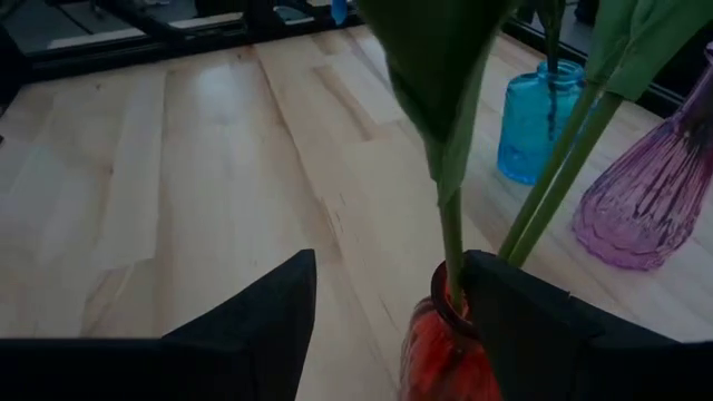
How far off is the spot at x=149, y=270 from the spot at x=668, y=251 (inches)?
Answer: 14.5 in
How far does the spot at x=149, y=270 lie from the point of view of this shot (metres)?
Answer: 0.271 m
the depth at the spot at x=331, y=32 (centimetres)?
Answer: 59.5 cm
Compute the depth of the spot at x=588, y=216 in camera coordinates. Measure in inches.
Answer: 10.4 in
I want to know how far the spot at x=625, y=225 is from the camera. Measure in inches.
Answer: 9.5 in
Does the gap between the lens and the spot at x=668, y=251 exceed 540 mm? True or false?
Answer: false
